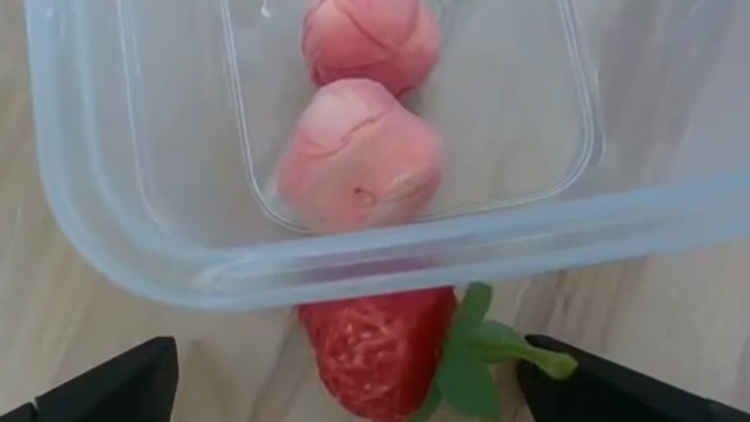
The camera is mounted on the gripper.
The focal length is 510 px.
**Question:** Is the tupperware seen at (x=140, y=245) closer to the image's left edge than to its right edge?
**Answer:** Yes.

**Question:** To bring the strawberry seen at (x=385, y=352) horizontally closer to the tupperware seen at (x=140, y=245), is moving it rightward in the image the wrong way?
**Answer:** Yes.

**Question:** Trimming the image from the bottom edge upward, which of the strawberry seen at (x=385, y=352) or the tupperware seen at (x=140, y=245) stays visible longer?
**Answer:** The tupperware.

